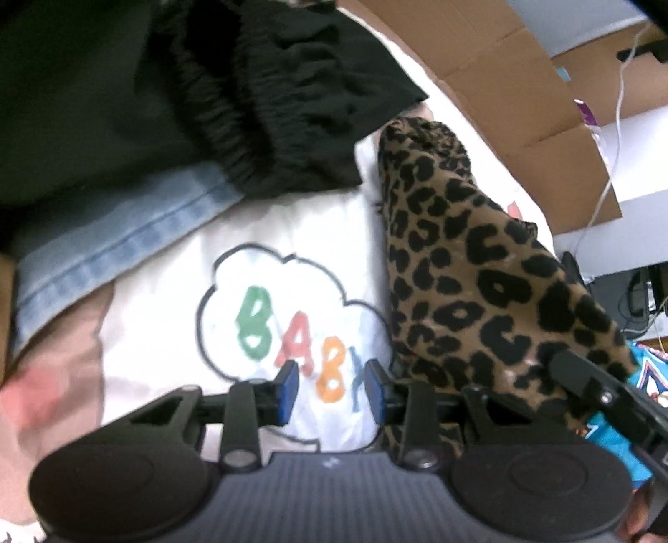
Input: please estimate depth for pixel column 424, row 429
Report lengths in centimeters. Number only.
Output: 6.9
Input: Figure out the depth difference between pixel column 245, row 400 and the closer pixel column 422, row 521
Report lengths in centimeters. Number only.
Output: 4.7
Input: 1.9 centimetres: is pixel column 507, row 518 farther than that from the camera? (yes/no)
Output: yes
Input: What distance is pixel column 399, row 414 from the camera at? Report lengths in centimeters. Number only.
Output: 9.9
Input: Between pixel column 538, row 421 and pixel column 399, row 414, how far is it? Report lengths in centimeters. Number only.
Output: 4.9
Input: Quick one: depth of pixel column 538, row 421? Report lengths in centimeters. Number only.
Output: 6.4
